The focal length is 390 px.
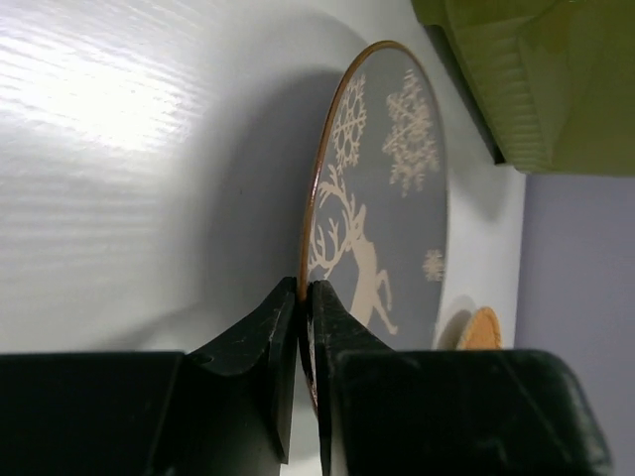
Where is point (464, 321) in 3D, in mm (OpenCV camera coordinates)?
(151, 82, 405)

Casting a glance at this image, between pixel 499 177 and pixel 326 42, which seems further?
pixel 499 177

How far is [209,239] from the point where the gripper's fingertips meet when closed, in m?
0.040

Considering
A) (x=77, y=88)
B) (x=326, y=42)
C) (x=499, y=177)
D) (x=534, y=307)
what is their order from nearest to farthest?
1. (x=77, y=88)
2. (x=326, y=42)
3. (x=499, y=177)
4. (x=534, y=307)

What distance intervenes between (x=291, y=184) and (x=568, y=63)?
22.3 centimetres

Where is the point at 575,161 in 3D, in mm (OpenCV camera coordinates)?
(255, -82, 382)

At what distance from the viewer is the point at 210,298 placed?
149mm

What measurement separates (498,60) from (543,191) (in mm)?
404

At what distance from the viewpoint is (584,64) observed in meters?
0.260

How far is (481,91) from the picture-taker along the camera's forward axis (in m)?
0.326

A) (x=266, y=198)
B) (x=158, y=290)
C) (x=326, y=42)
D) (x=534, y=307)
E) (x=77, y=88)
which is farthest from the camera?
(x=534, y=307)

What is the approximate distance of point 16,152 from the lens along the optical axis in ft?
0.319

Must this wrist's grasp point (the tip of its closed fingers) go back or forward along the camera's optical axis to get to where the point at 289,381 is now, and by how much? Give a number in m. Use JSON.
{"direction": "back", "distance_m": 0.048}

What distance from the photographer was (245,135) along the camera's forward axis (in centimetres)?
15.7

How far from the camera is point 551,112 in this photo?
1.053 feet

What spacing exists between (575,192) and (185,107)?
2.066 ft

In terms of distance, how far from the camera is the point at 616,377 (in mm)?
563

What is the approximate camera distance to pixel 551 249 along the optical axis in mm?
609

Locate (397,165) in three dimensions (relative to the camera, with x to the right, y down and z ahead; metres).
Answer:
(0.047, -0.048, 0.236)

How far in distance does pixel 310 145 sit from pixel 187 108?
69 millimetres

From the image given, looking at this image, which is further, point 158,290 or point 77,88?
point 158,290

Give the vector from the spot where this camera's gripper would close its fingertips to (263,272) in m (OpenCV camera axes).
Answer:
(-0.019, -0.004, 0.020)

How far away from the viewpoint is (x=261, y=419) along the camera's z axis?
0.061 meters

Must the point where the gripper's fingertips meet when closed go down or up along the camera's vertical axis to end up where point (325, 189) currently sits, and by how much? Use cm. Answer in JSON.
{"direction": "up", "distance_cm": 4.1}

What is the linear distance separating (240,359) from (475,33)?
28.1 centimetres

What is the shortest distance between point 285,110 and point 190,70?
0.161 ft

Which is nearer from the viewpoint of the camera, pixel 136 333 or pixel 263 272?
pixel 136 333
